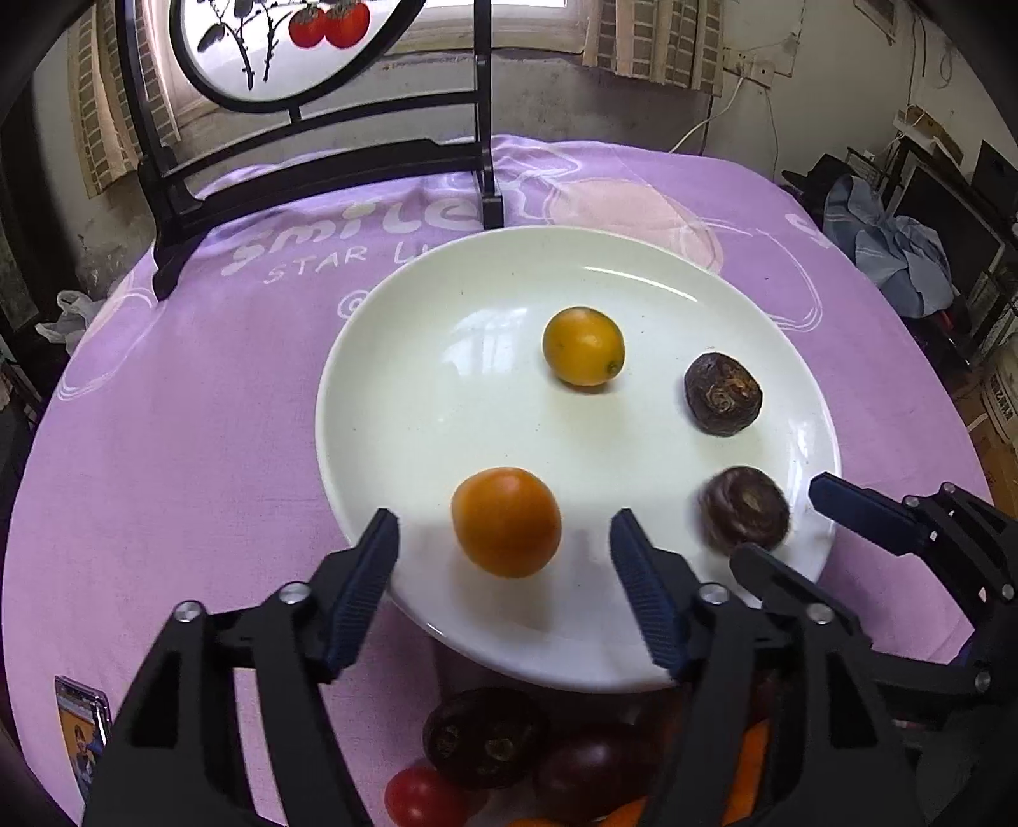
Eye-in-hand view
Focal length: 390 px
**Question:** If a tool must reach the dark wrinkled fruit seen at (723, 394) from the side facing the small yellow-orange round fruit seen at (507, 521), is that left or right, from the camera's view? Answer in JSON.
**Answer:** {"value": "left"}

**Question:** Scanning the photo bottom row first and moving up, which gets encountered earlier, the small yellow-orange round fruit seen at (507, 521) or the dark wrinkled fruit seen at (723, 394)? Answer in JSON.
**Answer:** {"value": "the small yellow-orange round fruit"}

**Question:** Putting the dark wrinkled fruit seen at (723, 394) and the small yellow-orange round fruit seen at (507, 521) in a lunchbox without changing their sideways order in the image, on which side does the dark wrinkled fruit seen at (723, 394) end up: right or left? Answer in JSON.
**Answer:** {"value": "right"}

